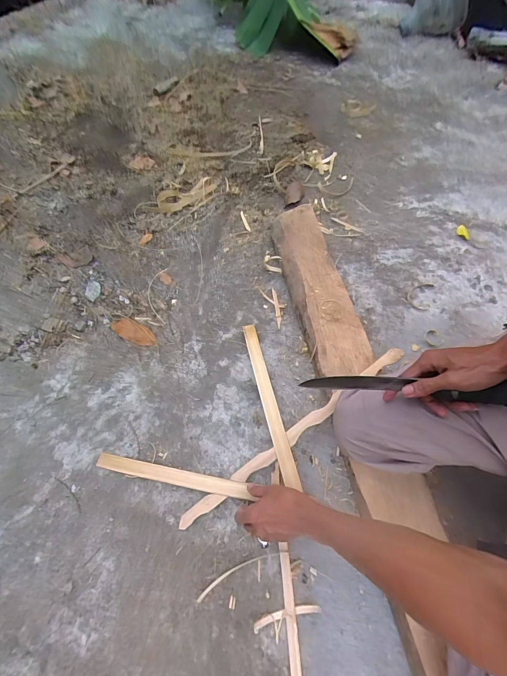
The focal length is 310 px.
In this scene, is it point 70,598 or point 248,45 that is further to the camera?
point 248,45

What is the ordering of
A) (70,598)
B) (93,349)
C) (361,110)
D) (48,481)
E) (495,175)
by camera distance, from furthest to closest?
(361,110) → (495,175) → (93,349) → (48,481) → (70,598)

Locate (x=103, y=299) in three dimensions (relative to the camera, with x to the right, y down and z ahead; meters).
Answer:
(-0.380, -0.098, 0.792)

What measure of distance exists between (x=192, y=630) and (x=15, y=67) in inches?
74.38

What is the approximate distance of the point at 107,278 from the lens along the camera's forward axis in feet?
2.696

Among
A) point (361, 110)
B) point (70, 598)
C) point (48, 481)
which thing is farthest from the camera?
point (361, 110)

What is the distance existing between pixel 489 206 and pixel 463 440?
80.8 centimetres

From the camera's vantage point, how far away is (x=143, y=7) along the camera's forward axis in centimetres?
146.8

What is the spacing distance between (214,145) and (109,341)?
0.733m

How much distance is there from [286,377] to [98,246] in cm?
62.7

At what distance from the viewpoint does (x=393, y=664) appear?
0.487 m

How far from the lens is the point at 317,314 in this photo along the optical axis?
701 mm

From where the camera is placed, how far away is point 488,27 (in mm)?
1202

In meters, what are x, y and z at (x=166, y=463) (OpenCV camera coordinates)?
(-0.174, 0.249, 0.624)

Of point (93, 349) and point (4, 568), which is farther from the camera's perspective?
point (93, 349)

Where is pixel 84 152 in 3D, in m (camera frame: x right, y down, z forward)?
(-0.557, -0.613, 1.035)

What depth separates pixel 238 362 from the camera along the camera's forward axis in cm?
72.0

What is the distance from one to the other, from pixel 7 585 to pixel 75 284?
63.0cm

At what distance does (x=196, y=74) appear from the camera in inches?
47.41

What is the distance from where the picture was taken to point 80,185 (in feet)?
3.194

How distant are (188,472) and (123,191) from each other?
0.834m

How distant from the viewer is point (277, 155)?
103.1 centimetres

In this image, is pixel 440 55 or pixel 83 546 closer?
pixel 83 546
